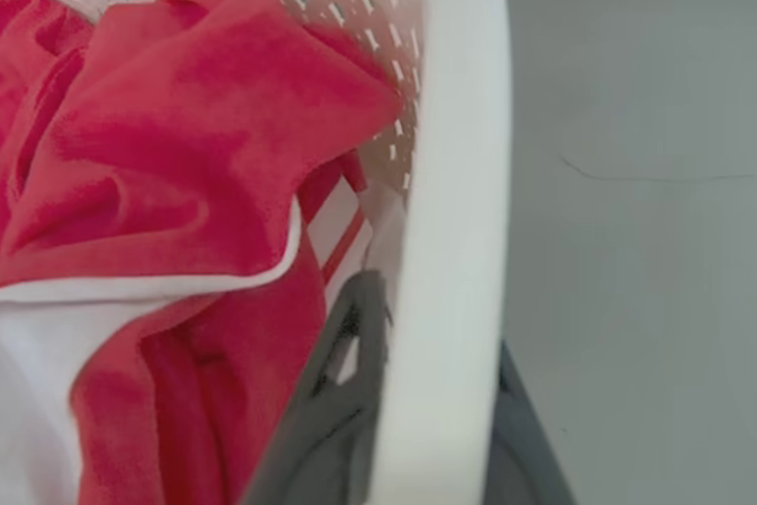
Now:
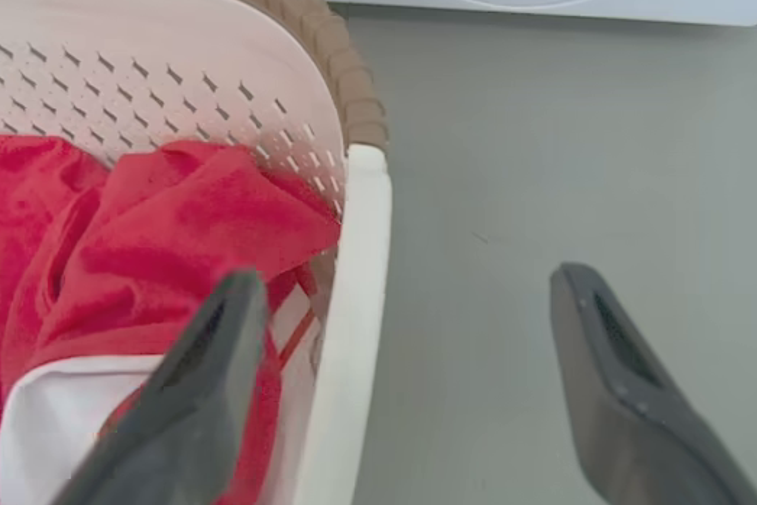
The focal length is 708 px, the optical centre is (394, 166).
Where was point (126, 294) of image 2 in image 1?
[108, 190]
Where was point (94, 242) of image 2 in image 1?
[69, 116]
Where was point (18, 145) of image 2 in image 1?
out of view
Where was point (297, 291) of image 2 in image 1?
[342, 187]
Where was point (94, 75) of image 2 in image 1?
out of view
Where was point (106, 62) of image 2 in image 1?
out of view
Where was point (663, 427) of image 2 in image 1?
on the gripper
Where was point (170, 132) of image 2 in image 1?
out of view
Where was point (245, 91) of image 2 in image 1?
out of view
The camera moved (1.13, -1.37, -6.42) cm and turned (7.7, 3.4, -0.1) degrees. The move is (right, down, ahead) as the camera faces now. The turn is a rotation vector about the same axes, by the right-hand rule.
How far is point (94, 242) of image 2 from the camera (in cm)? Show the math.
Match in image 1: (69, 116)
Lens distortion: small
Corrected for the turn = (69, 116) rotated by (-7.7, -3.4, 0.1) degrees = (17, 211)
Shift in x = 17 - 94 = -77 px
Pixels from centre = 17 - 394 = -377 px
Depth = (focal length * move right - pixels from centre * move ahead) / shift = (708 * 1.13 - (-377) * (-6.42)) / (-77) = (800.04 - 2420.34) / (-77) = -1620.3 / (-77) = 21.0 cm
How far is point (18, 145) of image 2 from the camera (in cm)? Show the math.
Match in image 1: out of view, so can't triangulate
Depth by eye ≈ 26.4 cm
